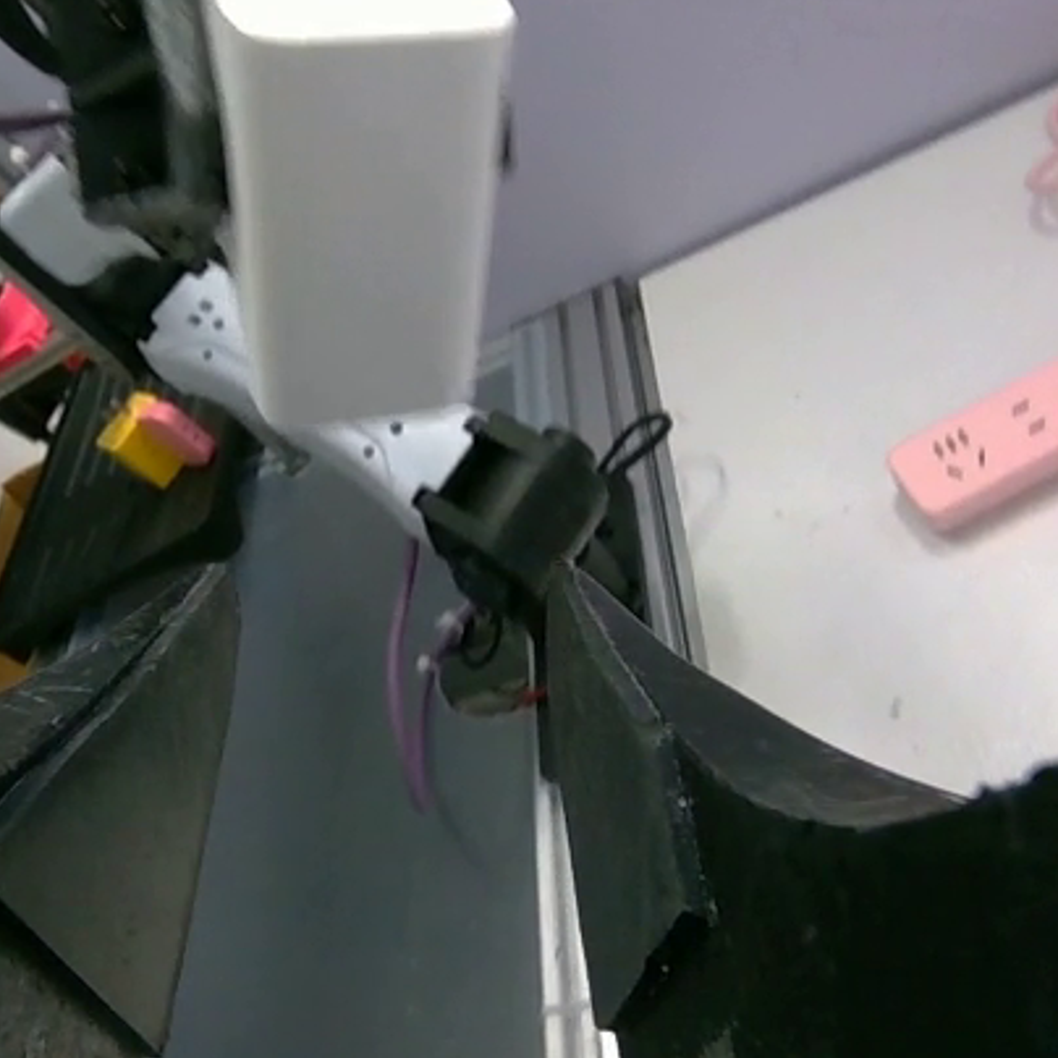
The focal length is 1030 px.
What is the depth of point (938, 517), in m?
0.49
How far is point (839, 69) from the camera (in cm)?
65.9
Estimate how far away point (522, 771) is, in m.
0.56
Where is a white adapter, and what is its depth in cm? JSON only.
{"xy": [360, 27], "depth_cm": 10.5}
